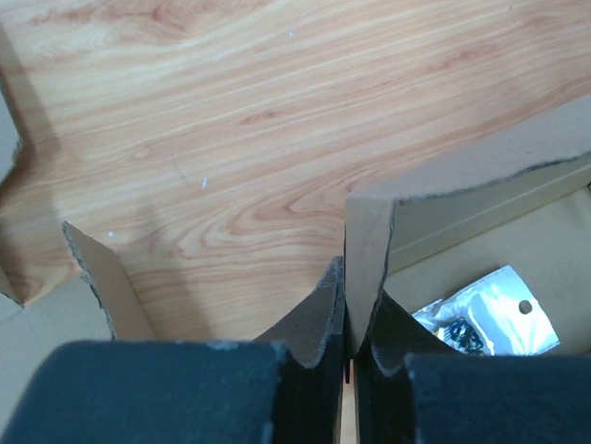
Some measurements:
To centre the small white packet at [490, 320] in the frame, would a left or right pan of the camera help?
Right.
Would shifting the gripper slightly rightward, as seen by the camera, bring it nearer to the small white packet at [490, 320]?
Yes.
